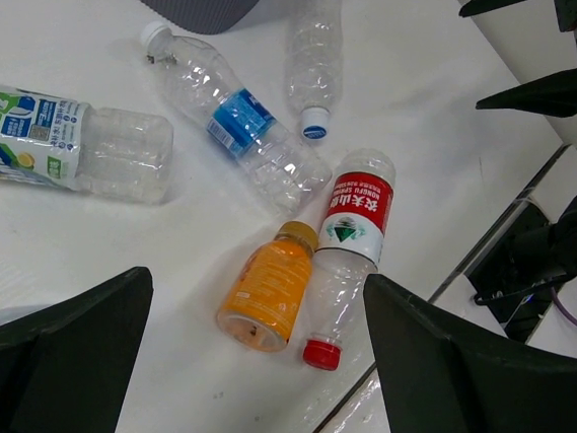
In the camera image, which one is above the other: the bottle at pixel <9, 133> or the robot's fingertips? The bottle at pixel <9, 133>
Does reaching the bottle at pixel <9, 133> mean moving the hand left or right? Left
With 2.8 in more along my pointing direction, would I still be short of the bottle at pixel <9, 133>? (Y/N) Y
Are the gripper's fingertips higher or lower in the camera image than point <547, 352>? Higher
